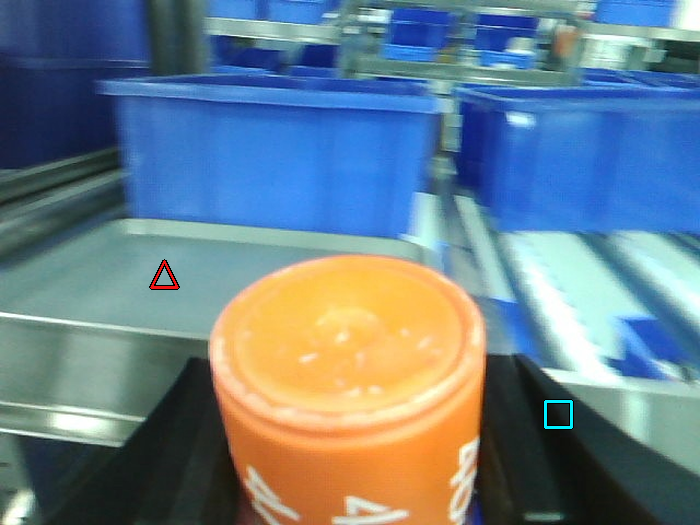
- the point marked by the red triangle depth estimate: 50.3 centimeters
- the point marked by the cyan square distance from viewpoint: 9.1 centimeters
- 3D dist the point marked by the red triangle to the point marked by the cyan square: 46.0 centimeters
